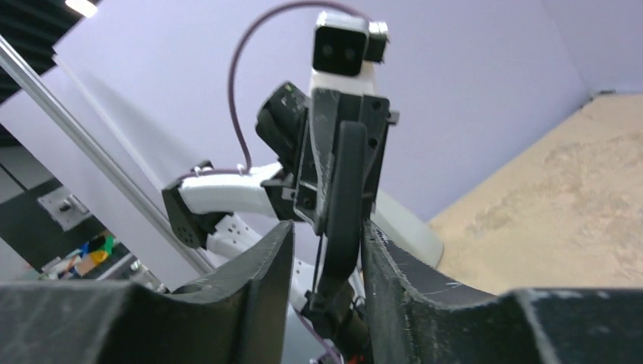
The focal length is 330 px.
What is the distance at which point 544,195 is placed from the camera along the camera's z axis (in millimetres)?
606

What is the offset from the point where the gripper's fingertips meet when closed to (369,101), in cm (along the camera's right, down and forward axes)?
(3.4, -9.1, 10.3)

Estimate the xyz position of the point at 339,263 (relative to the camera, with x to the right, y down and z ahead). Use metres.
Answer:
(0.005, 0.036, 0.155)

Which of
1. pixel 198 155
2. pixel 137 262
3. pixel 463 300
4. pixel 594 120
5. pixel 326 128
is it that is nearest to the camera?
pixel 463 300

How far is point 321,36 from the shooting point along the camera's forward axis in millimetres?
257

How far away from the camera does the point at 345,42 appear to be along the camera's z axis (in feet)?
0.845

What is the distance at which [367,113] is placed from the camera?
24.9cm

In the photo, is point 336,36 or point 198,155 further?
point 198,155

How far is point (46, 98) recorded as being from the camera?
69.1 cm

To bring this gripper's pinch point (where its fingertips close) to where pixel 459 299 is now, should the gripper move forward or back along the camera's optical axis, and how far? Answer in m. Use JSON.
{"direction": "back", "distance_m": 0.084}

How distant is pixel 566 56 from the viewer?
31.53 inches

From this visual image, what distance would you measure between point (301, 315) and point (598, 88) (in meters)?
0.873

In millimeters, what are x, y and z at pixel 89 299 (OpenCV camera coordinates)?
(-24, 12, 33)

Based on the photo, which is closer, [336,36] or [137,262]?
[336,36]

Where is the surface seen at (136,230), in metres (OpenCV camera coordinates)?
(-0.559, 0.130, 0.956)

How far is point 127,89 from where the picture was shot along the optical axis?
84.9 centimetres

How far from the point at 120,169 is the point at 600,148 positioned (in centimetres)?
99.3

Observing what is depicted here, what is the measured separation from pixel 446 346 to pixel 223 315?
36 millimetres

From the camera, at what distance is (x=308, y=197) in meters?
0.260

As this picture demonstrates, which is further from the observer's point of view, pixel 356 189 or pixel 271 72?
pixel 271 72

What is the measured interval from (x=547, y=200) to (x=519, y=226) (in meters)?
0.072

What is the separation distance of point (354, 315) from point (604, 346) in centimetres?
55.1

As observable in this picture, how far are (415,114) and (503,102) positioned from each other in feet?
0.748

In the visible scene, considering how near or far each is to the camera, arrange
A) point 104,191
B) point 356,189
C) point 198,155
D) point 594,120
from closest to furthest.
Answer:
point 356,189 < point 594,120 < point 198,155 < point 104,191

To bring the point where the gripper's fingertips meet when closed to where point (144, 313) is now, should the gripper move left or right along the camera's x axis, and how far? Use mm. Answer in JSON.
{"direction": "left", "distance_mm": 19}

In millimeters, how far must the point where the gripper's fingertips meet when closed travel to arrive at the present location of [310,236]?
708

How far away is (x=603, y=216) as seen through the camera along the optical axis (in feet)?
1.592
